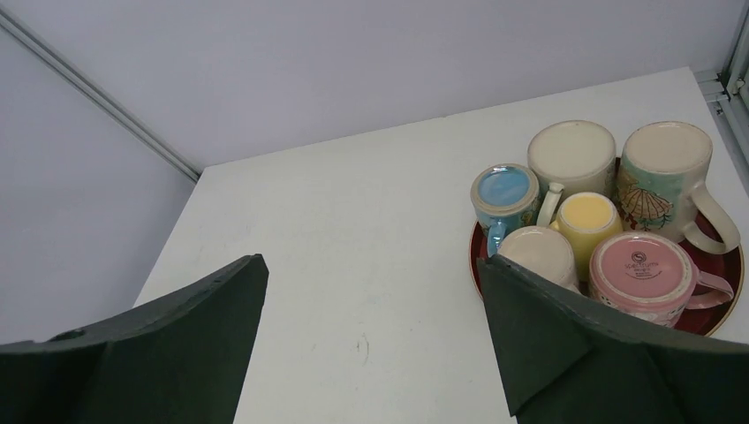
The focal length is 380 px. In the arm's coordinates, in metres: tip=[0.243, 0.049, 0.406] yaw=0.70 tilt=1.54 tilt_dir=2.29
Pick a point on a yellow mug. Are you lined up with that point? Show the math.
Yellow mug: pixel (588, 221)
Spot straight below the gripper: (520, 420)
Offset right in the picture ≈ 0.127 m
Offset up in the picture ≈ 0.174 m
Picture right, in the arm's axes = (cos(yaw), sin(yaw)) = (cos(0.70), sin(0.70)) = (0.765, 0.644)
Picture up, in the arm's axes = (-sin(yaw), cos(yaw)) = (-0.644, 0.765)
Move = offset right × picture right + offset up × picture up = 0.127 × (0.765, 0.644) + 0.174 × (-0.644, 0.765) = (-0.015, 0.215) m
Goal = tip + move = (0.243, 0.049) + (-0.015, 0.215) = (0.228, 0.264) m
Distance to move = √((-0.015)² + 0.215²) = 0.216 m
Lined up (within 0.02 m)? 0.216 ≥ 0.02, so no
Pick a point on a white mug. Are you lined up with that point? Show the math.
White mug: pixel (573, 146)
Spot straight below the gripper: (520, 420)
Offset right in the picture ≈ 0.143 m
Offset up in the picture ≈ 0.281 m
Picture right, in the arm's axes = (cos(yaw), sin(yaw)) = (cos(0.70), sin(0.70)) = (0.765, 0.644)
Picture up, in the arm's axes = (-sin(yaw), cos(yaw)) = (-0.644, 0.765)
Move = offset right × picture right + offset up × picture up = 0.143 × (0.765, 0.644) + 0.281 × (-0.644, 0.765) = (-0.072, 0.307) m
Goal = tip + move = (0.243, 0.049) + (-0.072, 0.307) = (0.171, 0.356) m
Distance to move = √((-0.072)² + 0.307²) = 0.315 m
Lined up (within 0.02 m)? 0.315 ≥ 0.02, so no
